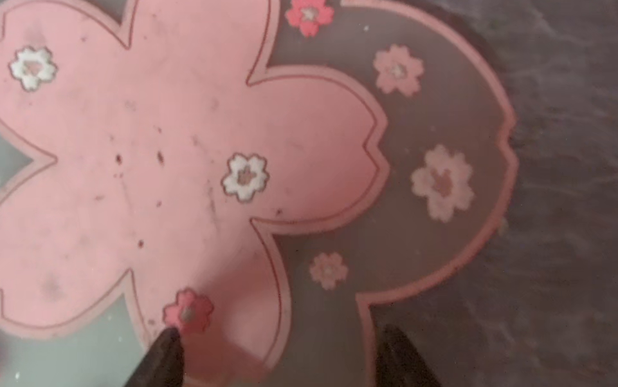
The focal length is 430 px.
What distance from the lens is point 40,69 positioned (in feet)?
0.32

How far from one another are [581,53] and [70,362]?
138 mm

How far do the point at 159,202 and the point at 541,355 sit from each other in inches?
3.70

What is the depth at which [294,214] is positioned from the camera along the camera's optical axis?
0.10 meters

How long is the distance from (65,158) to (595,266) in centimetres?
12.6

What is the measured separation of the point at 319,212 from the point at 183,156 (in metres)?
0.03

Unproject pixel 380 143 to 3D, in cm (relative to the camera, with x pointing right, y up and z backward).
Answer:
(1.6, 1.1, -10.3)

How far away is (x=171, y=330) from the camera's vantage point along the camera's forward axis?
0.10 m

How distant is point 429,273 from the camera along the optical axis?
0.11 m

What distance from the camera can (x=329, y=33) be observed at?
0.326 feet

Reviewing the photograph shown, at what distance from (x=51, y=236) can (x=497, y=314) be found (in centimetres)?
10.5

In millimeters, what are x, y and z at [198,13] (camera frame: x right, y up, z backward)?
(-27, 40, -96)

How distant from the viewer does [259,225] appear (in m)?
0.10

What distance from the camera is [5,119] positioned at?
0.10m

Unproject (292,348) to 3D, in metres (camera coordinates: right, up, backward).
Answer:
(-0.005, -0.032, -0.106)

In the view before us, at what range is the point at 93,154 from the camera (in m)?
0.10

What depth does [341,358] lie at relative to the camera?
0.11 meters
